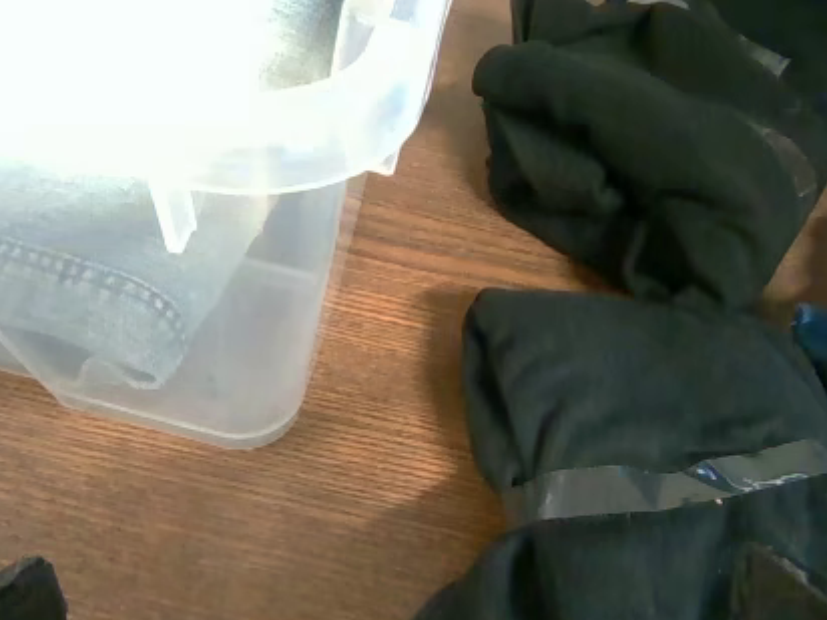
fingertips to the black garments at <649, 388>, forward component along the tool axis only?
about 0.099m
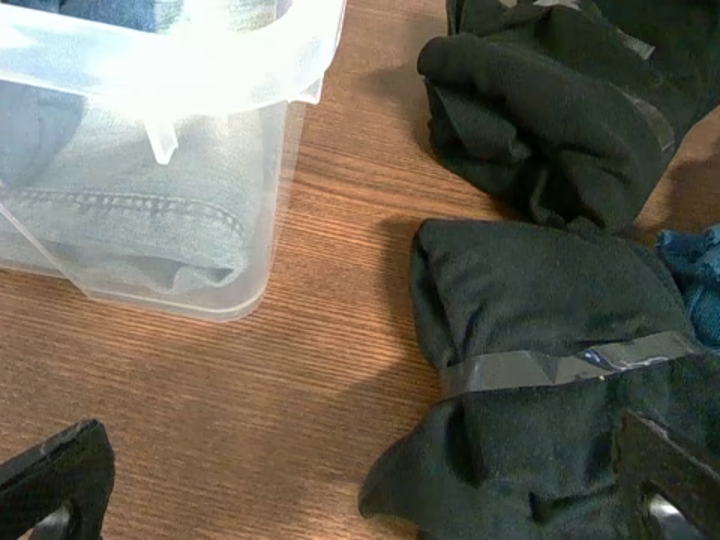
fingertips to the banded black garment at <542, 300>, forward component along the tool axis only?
about 0.096m
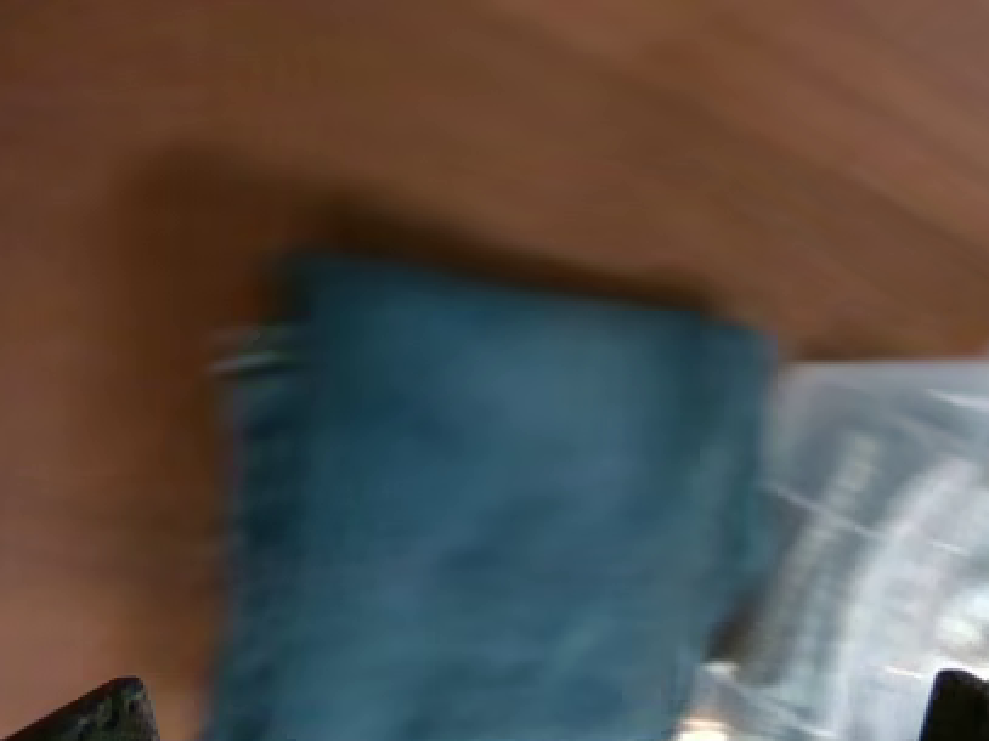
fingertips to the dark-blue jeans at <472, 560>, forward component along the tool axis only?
about 0.182m
